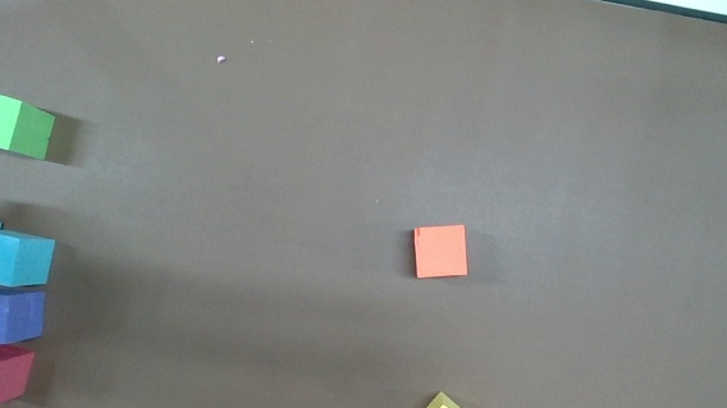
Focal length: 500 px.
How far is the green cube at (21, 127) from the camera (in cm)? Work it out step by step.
True span ≈ 5.8 cm
Endpoints: (15, 151), (28, 104)
Span in the image = √((28 - 15)² + (151 - 104)²) = 49 px
Depth = focal length · true span / span in the image = 500 · 5.8 / 49 = 59.2 cm
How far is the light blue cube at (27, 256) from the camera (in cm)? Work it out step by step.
True span ≈ 6.2 cm
Endpoints: (27, 235), (27, 285)
Span in the image = 285 - 235 = 50 px
Depth = focal length · true span / span in the image = 500 · 6.2 / 50 = 62.0 cm
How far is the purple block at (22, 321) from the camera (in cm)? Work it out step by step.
True span ≈ 6.3 cm
Endpoints: (22, 289), (22, 339)
Span in the image = 339 - 289 = 50 px
Depth = focal length · true span / span in the image = 500 · 6.3 / 50 = 63.0 cm
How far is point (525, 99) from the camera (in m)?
0.640
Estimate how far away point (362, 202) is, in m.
0.640
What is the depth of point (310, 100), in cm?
63.7
